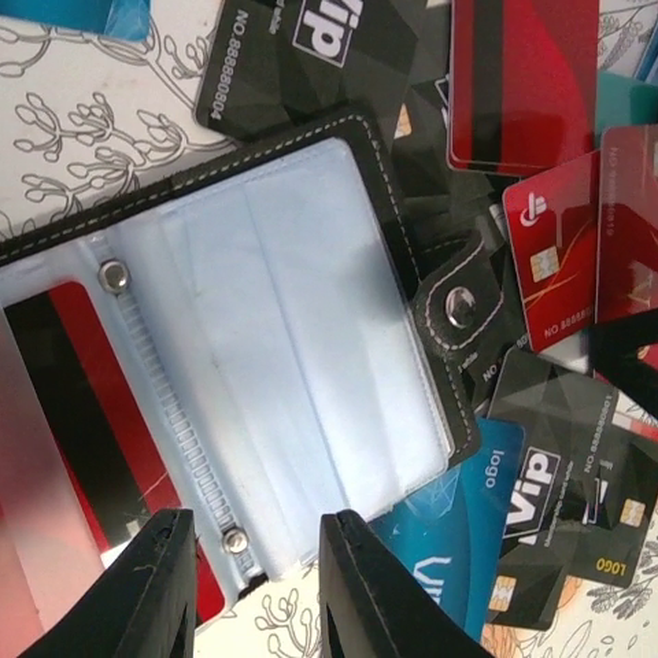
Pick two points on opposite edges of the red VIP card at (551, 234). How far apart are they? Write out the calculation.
Actual size ≈ 5.4 cm
Edges: (551, 169), (551, 344)
Size in the image = 344 − 169 = 175 px
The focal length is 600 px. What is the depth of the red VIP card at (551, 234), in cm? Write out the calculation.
Distance from the camera = focal length × actual size / size in the image = 600 × 5.4 / 175 = 18.5 cm
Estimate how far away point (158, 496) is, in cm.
13.3
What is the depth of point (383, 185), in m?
0.156
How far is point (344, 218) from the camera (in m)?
0.148
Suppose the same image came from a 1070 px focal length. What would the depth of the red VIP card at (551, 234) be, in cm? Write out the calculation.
Distance from the camera = focal length × actual size / size in the image = 1070 × 5.4 / 175 = 33.0 cm
